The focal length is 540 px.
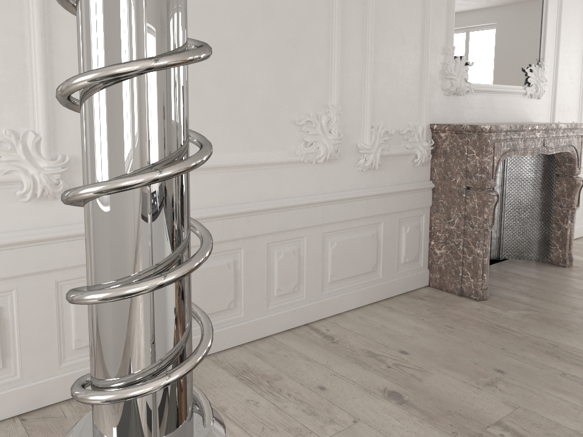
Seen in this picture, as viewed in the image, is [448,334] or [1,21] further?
[448,334]

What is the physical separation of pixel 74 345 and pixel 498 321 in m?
2.52

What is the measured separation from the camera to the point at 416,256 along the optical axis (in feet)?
13.3

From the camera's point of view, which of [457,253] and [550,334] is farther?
[457,253]

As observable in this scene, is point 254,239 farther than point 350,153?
No

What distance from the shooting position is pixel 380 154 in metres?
3.58

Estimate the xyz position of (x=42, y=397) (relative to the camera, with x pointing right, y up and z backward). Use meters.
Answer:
(-1.10, -0.79, -2.46)

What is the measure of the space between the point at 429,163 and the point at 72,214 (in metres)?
2.60

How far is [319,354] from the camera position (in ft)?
9.93

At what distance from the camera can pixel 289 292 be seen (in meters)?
3.30

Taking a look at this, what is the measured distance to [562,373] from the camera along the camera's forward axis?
2839 mm

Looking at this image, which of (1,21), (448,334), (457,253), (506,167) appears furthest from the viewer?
(506,167)

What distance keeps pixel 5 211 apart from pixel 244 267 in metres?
1.27

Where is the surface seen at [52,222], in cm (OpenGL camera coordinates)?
(-105, -2, -237)

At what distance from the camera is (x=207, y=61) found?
8.91ft

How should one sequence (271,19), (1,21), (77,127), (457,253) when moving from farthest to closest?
(457,253)
(271,19)
(77,127)
(1,21)

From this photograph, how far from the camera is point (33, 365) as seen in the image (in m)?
2.42

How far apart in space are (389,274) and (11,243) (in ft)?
8.21

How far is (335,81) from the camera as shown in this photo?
3.26 metres

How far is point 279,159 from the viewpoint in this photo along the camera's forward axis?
307cm

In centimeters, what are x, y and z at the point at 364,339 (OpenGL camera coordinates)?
(43, -70, -323)

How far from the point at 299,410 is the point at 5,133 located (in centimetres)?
172

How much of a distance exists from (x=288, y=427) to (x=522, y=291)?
2.48 meters
